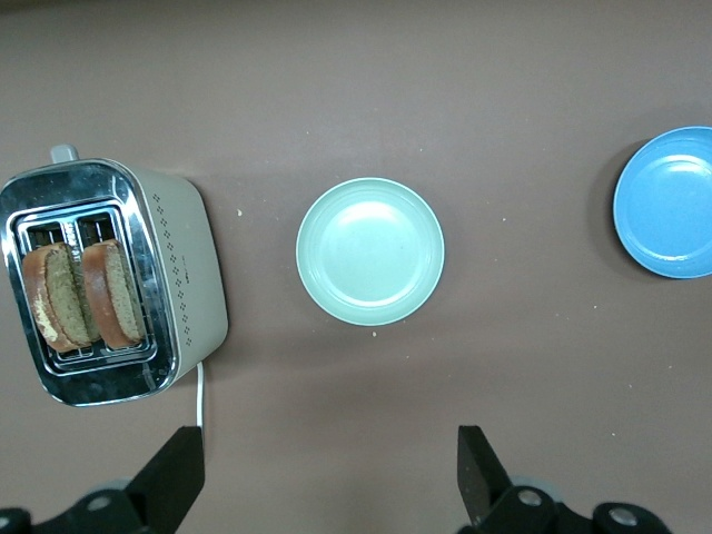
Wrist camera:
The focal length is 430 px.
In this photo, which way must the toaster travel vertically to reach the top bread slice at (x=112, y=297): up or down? down
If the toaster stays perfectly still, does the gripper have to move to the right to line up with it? no
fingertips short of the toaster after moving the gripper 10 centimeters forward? yes
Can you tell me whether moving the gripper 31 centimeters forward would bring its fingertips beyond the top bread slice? yes
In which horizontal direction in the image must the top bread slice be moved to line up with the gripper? right
